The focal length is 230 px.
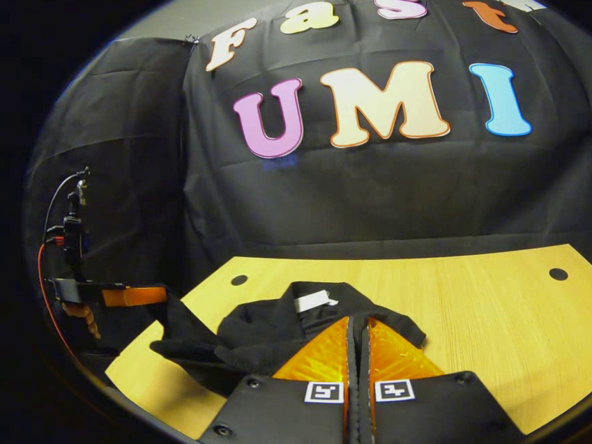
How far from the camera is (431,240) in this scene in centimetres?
65.7

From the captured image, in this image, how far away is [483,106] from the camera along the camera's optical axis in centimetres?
42.7

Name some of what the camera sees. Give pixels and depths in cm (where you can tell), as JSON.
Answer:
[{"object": "garment", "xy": [272, 331], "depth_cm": 37.0}, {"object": "dark sleeve", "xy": [178, 331]}]

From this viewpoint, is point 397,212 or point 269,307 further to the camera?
point 397,212

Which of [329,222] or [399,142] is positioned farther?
[329,222]

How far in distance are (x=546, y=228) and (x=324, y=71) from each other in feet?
3.23

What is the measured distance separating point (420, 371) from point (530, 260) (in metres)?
0.56

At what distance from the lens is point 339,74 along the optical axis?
597 mm

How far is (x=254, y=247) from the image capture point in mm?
996

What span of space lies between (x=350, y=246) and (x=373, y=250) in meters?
0.08

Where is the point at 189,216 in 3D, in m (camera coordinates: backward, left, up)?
(-1.031, 0.523, 0.041)

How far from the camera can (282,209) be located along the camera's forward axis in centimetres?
86.3

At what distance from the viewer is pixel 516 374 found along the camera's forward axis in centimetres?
12.0

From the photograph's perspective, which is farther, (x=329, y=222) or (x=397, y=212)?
(x=329, y=222)

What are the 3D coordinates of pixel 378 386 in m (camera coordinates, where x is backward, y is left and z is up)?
(-0.058, -0.025, -0.067)

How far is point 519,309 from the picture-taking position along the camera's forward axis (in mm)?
223

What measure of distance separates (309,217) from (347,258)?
0.22 meters

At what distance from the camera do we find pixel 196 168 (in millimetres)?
965
